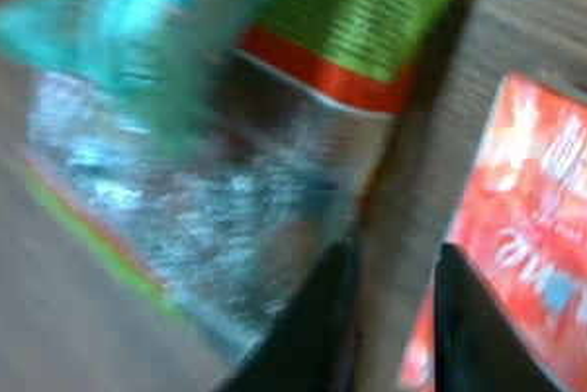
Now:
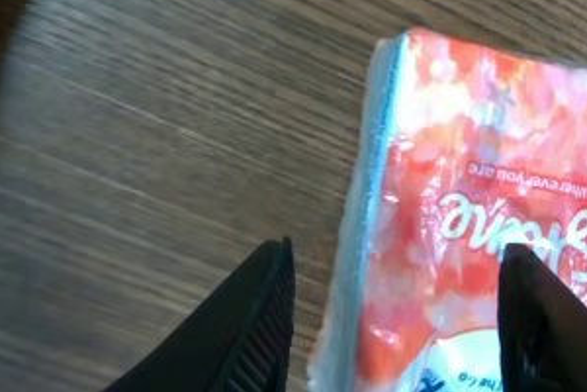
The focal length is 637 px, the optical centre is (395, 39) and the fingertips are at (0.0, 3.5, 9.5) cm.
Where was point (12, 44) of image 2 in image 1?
[435, 109]
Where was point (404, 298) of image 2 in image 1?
out of view
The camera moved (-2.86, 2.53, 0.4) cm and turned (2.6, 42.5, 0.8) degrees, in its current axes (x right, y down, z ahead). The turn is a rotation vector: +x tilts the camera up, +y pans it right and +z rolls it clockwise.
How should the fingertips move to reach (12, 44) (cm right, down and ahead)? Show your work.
Same point in image 1: (435, 109)
Lens distortion: small
Without the rotation = (435, 109) rotated by (-2.6, -42.5, -0.8) degrees = (-119, 167)
Parallax in x = -119 - 12 = -131 px
Pixels from centre = -119 - 395 = -514 px
Depth = (focal length * move right - pixels from centre * move ahead) / parallax = (637 * (-2.86) - (-514) * 0.4) / (-131) = (-1821.82 - (-205.6)) / (-131) = -1616.22 / (-131) = 12.3 cm
Right of the camera = (x - centre x) * depth / focal length = (12 - 395) * 12.3 / 637 = -7.4 cm
Down from the camera = (y - centre y) * depth / focal length = (44 - 39) * 12.3 / 637 = 0.1 cm
Offset = (right, down, depth) - fingertips = (-7.4, 0.1, 12.3) - (0.0, 3.5, 9.5) = (-7.4, -3.4, 2.8) cm
If I closed now, would that point be between the fingertips? no
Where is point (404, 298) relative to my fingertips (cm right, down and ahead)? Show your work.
Same point in image 1: out of view, so can't triangulate
Depth: about 10.8 cm
Right of the camera = (x - centre x) * depth / focal length = (404 - 395) * 10.8 / 637 = 0.2 cm
Down from the camera = (y - centre y) * depth / focal length = (298 - 39) * 10.8 / 637 = 4.4 cm
Offset = (right, down, depth) - fingertips = (0.2, 4.4, 10.8) - (0.0, 3.5, 9.5) = (0.2, 0.9, 1.3) cm
If I closed now, would that point be between the fingertips? maybe
